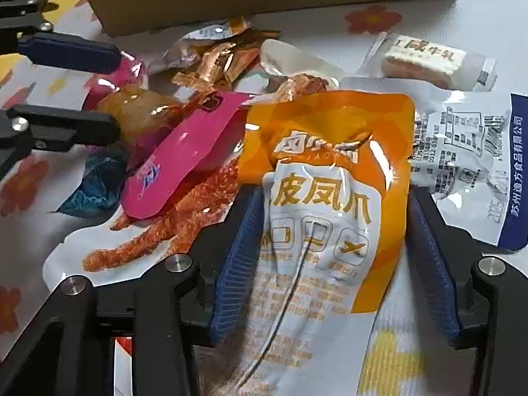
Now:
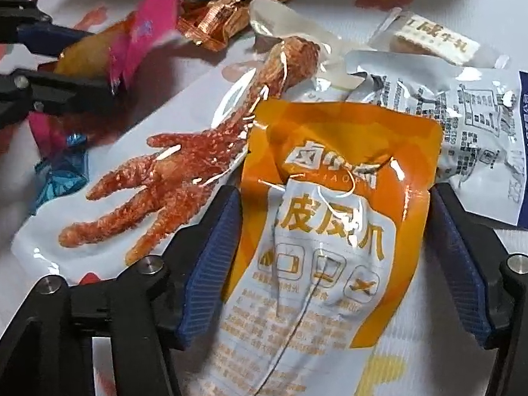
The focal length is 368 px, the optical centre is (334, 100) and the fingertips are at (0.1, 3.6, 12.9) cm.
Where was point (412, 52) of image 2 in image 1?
[402, 76]
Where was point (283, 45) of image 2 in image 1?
[289, 83]
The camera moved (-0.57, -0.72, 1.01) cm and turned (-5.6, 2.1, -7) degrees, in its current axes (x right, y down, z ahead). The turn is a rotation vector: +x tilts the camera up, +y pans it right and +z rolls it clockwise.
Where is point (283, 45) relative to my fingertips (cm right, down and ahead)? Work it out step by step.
In image 1: (289, 83)
Lens distortion: small
Corrected for the turn = (289, 83) rotated by (5.6, -2.1, 7) degrees = (279, 40)
Shift in y = 40 - 45 = -5 px, too small to triangulate
Depth by eye ≈ 14.6 cm
Right of the camera = (x - centre x) * depth / focal length = (283 - 334) * 14.6 / 368 = -2.0 cm
Down from the camera = (y - centre y) * depth / focal length = (45 - 100) * 14.6 / 368 = -2.2 cm
Offset = (right, down, depth) - fingertips = (-2.0, -2.2, 14.6) - (0.1, 3.6, 12.9) = (-2.1, -5.8, 1.7) cm
Between the fingers? no
